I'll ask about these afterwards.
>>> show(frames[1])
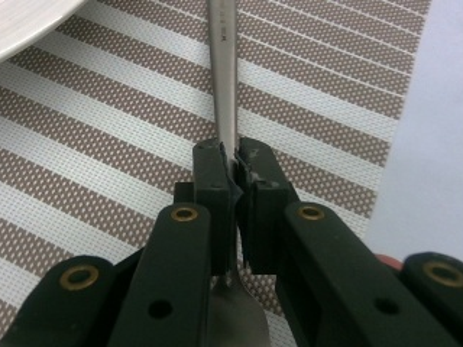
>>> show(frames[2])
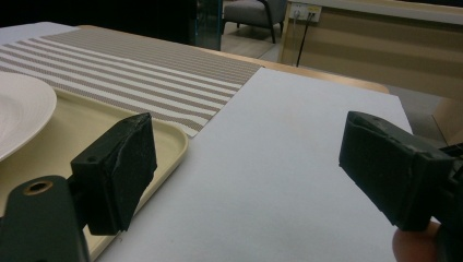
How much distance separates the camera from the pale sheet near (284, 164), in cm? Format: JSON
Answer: {"value_cm": 22.6}
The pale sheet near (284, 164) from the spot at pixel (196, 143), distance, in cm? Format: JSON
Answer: {"value_cm": 9.0}
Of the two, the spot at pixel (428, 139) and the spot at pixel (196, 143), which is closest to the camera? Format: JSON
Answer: {"value": "spot at pixel (196, 143)"}
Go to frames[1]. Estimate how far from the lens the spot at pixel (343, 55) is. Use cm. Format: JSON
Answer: {"value_cm": 14.6}
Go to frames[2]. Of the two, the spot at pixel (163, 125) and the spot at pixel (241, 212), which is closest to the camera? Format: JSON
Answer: {"value": "spot at pixel (241, 212)"}
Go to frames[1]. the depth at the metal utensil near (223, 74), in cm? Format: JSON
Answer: {"value_cm": 12.0}
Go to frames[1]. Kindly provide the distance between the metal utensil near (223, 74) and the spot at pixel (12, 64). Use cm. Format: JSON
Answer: {"value_cm": 9.0}
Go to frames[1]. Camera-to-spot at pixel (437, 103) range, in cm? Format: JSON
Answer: {"value_cm": 14.3}
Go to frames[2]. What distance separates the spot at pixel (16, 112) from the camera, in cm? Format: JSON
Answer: {"value_cm": 23.5}
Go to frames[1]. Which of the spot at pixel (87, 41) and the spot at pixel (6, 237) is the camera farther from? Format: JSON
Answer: {"value": "spot at pixel (87, 41)"}
